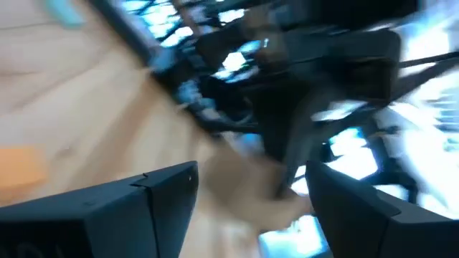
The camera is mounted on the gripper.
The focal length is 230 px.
Input: Compared with the jaws, is the orange block at x=23, y=167 on the left or the right?
Output: left
Input: How far away along the pointing direction is the orange block at x=23, y=167 from the gripper fingertips?
Output: 44 millimeters
